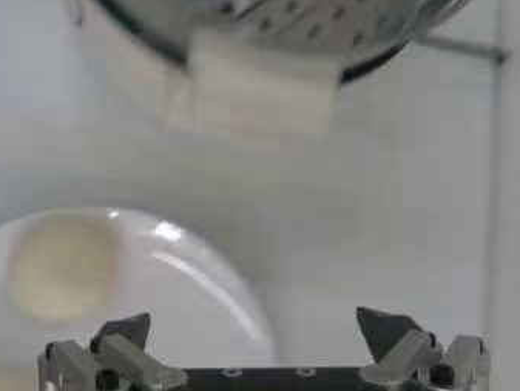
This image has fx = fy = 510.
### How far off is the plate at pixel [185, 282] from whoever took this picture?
Approx. 0.43 metres

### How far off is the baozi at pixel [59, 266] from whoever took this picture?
Approx. 0.41 metres

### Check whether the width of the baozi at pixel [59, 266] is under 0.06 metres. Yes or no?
No

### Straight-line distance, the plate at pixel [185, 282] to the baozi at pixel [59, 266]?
Approx. 0.10 metres

